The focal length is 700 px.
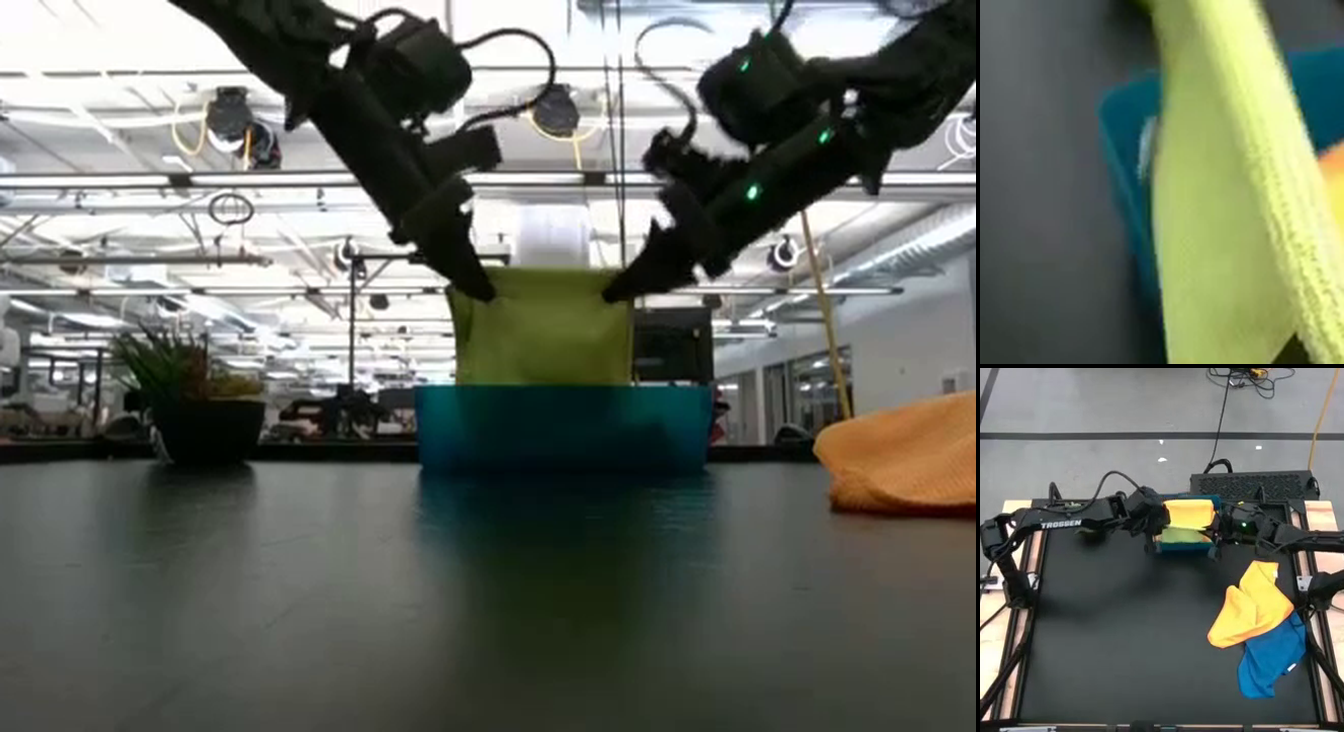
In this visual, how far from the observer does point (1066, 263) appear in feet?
0.963

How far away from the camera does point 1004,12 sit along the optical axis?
1.339 feet

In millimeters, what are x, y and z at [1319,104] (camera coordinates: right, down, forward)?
(69, -34, 300)

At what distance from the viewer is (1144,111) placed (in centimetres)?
27.4

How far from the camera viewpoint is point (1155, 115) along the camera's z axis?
27.6 cm

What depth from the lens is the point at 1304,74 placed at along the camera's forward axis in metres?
0.291

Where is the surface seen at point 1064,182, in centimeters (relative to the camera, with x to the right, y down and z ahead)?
(-4.2, 0.1, 32.4)

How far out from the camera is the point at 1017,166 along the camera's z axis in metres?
0.330

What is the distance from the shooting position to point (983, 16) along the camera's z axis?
404 mm

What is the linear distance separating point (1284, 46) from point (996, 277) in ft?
0.686

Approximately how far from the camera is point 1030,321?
275 mm

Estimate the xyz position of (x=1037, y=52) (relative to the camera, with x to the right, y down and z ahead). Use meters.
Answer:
(-0.063, -0.067, 0.385)

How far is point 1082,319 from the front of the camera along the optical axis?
0.903ft
